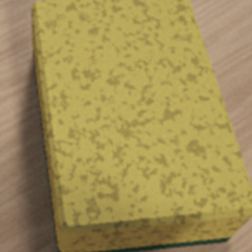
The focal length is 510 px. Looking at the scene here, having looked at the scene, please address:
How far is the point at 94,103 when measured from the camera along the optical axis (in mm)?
204

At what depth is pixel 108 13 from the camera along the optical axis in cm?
23.0

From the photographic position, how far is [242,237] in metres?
0.221

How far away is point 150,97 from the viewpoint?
0.687ft

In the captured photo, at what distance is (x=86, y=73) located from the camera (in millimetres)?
211
